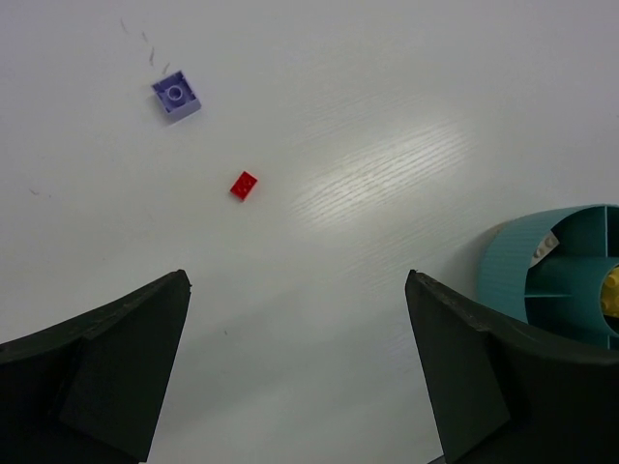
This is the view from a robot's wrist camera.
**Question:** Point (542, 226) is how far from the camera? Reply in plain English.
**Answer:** Point (542, 226) appears at a camera distance of 31.2 cm.

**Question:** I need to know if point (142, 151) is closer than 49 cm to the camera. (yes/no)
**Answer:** Yes.

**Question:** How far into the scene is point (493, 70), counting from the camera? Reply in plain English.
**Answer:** Seen from the camera, point (493, 70) lies at a depth of 39.6 cm.

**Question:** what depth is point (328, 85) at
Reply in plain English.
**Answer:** Point (328, 85) lies at roughly 37.8 cm from the camera.

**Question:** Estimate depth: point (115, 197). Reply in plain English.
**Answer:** Point (115, 197) sits 35.4 cm from the camera.

